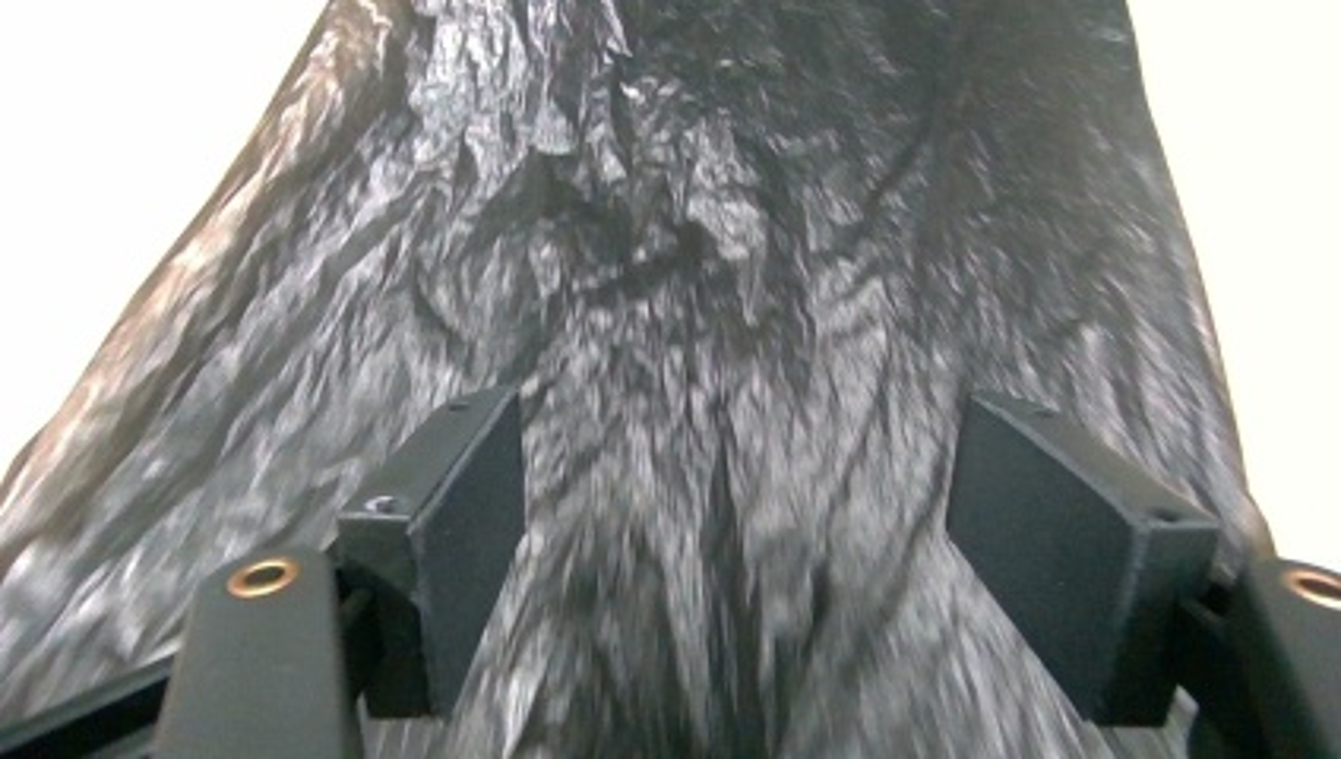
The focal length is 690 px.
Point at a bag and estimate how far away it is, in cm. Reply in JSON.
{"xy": [713, 238], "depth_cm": 17.3}
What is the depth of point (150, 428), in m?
0.136
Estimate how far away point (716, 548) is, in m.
0.136
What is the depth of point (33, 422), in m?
0.135
